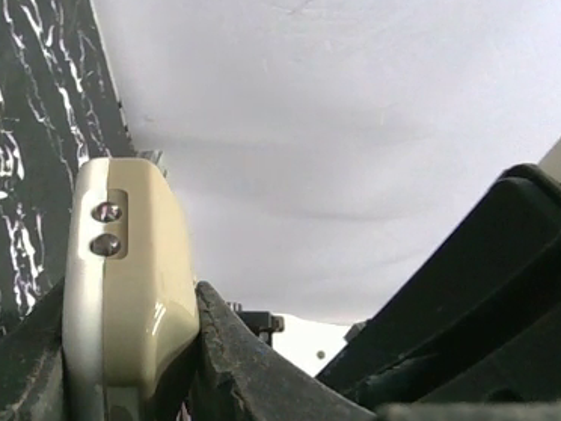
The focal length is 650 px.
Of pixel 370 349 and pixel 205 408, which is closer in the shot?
pixel 205 408

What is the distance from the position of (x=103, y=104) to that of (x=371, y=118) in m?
0.28

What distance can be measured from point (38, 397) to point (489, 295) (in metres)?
0.14

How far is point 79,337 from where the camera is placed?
9.4 centimetres

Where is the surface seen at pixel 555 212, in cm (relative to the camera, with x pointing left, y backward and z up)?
(-6.9, -18.5, 0.0)

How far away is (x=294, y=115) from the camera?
0.72 metres

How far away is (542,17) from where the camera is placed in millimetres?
645

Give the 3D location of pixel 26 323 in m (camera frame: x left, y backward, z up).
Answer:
(0.043, -0.105, -0.019)

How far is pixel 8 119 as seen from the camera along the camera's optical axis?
414mm

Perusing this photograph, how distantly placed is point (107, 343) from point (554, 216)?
0.13 meters

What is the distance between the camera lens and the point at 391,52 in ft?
2.20

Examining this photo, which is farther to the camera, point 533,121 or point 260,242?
point 260,242

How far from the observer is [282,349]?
19.88 inches

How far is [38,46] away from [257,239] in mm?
413

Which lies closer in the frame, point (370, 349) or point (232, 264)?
point (370, 349)

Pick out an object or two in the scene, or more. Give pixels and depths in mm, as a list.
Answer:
- remote control (127, 257): 103 mm

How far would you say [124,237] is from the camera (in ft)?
0.35

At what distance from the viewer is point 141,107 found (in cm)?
72.0
